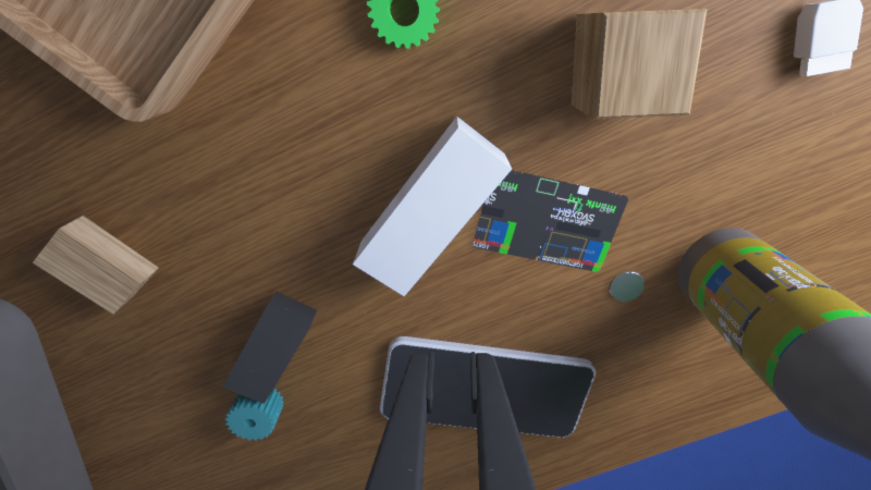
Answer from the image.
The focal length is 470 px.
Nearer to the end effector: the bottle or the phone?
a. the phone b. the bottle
b
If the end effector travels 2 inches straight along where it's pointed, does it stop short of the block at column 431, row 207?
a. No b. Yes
b
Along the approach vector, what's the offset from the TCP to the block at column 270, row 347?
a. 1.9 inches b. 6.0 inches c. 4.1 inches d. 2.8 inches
c
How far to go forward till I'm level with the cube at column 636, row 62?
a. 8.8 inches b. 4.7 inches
b
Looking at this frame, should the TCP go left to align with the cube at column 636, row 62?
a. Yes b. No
b
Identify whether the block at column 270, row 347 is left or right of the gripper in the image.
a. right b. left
b
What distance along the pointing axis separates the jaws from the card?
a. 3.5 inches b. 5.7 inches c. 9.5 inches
b
